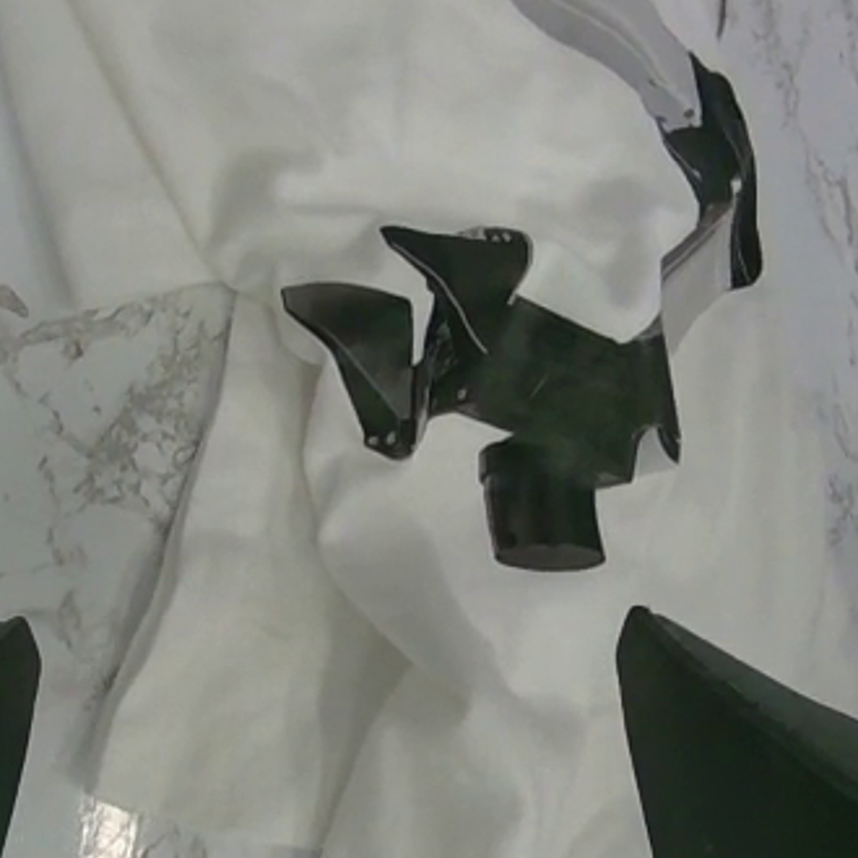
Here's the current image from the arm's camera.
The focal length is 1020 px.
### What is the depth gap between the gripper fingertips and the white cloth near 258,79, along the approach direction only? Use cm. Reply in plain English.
Counting only the direction the gripper points, the white cloth near 258,79 is ahead of the jaw tips by 19.1 centimeters.

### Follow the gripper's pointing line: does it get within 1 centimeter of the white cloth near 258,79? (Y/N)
N

